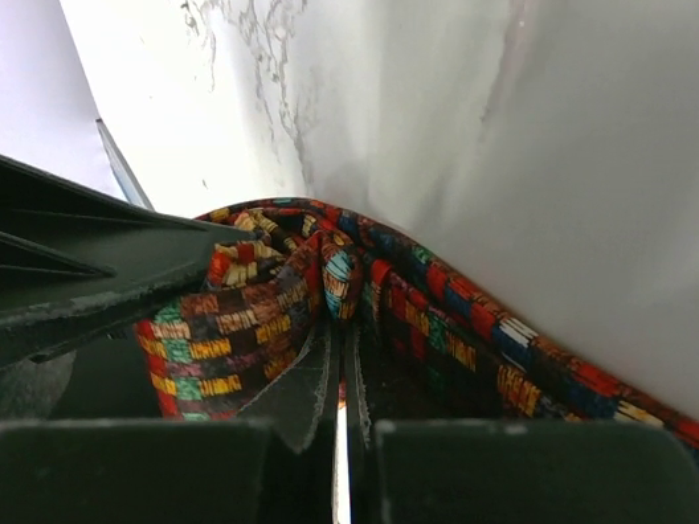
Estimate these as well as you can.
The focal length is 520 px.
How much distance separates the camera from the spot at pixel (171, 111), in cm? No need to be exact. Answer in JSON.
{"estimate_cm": 27}

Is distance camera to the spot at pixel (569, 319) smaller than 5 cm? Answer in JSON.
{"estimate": false}

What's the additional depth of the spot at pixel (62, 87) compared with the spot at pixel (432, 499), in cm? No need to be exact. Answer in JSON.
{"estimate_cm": 60}

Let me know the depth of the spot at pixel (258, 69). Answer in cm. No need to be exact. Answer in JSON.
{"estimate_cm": 15}

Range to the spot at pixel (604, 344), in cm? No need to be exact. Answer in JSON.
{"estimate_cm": 8}

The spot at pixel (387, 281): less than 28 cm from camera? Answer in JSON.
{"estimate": true}

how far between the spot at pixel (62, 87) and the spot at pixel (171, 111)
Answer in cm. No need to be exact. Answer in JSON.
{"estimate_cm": 46}

